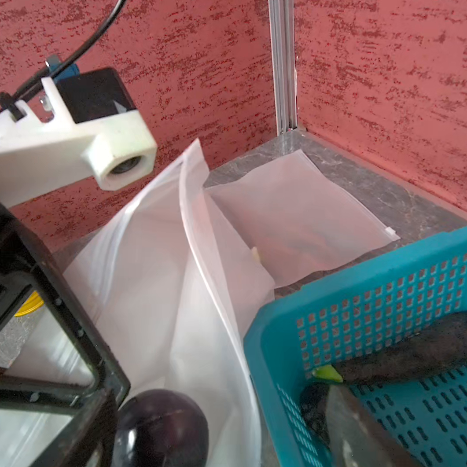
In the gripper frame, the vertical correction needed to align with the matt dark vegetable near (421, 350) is 0.113 m down.
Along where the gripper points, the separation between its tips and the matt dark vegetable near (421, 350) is 0.133 m.
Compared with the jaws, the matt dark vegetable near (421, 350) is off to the right.
